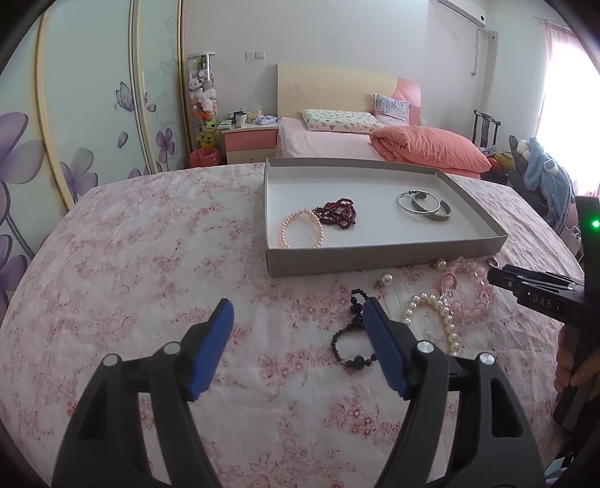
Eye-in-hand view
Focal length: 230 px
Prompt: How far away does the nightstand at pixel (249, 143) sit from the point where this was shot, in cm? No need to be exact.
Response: 176 cm

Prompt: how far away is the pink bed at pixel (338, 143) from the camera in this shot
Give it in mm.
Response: 1424 mm

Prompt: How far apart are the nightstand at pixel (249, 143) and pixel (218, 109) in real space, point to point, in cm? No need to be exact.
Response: 54 cm

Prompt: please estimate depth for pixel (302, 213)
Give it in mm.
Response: 276 mm

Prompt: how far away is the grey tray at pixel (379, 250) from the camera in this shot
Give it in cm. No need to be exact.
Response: 20 cm

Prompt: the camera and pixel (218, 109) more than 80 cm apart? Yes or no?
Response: yes

